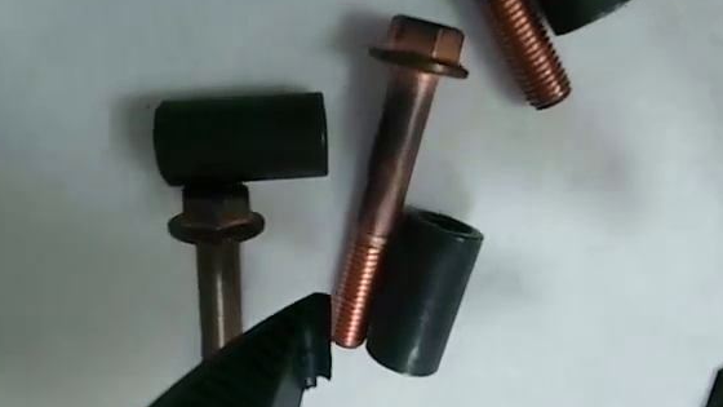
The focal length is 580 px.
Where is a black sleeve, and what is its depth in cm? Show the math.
Location: (424, 291)
Edge pixels: (391, 369), (445, 216)
Apparent size = √((445 - 391)² + (369 - 216)²) = 162 px
Real size ≈ 3.7 cm
Depth = focal length · real size / apparent size = 580 · 3.7 / 162 = 13.2 cm
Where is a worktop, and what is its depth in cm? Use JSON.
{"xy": [100, 0], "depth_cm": 12.3}
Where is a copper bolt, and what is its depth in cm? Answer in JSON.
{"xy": [398, 175], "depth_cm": 12.5}
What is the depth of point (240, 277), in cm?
13.9
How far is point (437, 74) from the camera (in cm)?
11.5
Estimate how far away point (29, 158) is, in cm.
13.1
